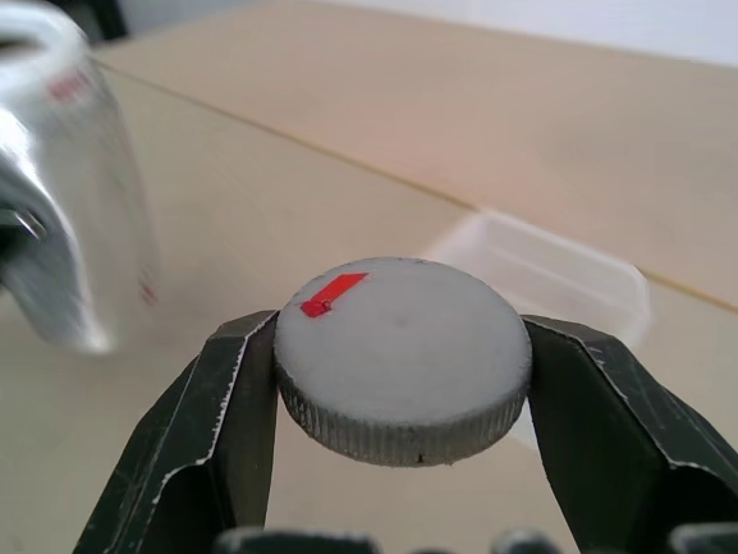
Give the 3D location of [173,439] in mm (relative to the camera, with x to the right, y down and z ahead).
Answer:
(-24, 20, 61)

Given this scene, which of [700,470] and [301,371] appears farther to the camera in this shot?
[301,371]

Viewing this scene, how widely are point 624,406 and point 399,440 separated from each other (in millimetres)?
32

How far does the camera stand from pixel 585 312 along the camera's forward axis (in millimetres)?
269

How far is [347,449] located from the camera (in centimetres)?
8.1

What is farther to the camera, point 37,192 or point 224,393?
point 37,192

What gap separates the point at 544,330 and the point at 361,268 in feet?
0.133

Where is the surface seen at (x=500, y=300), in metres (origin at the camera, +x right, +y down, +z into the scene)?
(0.026, 0.005, 0.102)

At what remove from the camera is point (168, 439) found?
0.062 meters

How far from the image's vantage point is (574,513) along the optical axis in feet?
0.252

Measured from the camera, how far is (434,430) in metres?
0.077

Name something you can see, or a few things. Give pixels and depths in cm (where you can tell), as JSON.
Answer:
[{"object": "box", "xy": [555, 273]}, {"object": "lid", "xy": [402, 355], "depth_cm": 8.9}]

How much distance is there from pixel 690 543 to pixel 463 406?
0.110ft

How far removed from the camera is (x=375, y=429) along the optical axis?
77 millimetres

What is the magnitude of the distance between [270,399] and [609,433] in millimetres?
54

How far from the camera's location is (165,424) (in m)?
0.063

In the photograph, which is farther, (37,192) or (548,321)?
(37,192)

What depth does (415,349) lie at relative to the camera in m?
0.090
